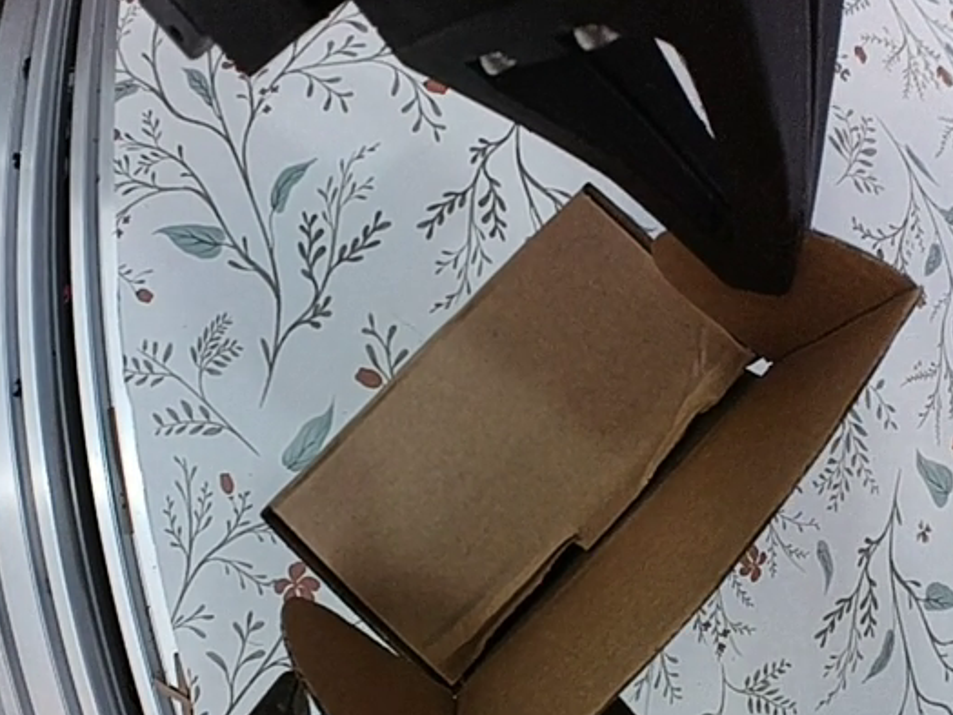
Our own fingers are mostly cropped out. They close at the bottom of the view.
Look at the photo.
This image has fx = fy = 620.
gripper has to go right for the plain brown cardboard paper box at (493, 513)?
yes
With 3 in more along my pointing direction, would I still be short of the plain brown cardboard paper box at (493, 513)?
no
